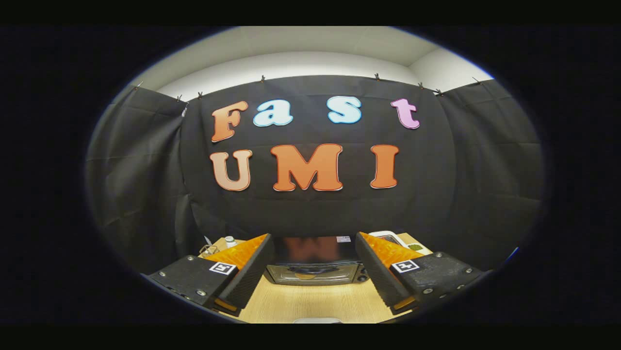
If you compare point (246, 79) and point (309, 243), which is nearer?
point (309, 243)

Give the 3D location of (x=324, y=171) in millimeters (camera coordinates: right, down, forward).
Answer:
(56, -64, 884)

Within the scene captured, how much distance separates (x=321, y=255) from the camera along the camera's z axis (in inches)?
20.54

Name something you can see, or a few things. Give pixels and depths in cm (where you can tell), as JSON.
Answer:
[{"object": "toaster oven", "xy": [314, 265], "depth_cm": 46.0}, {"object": "wooden table", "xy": [310, 304]}, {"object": "small white-capped bottle", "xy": [230, 241], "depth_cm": 61.0}]

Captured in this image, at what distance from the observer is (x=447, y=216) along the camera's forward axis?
86.3 centimetres

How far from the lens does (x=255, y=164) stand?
0.906m

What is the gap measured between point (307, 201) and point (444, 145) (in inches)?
42.27

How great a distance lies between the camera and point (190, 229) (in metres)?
0.857

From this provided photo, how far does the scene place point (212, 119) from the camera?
0.896m

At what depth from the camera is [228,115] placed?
888 mm

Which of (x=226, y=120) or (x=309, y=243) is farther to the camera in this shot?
(x=226, y=120)

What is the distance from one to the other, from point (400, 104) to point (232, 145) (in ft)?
3.807

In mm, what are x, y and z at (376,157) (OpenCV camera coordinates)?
(362, -158, 871)

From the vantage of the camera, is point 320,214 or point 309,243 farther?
point 320,214

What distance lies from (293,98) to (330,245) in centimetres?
95.6

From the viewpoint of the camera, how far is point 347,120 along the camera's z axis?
86.4cm

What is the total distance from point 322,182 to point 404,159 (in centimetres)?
53.6

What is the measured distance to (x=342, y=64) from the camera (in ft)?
3.212
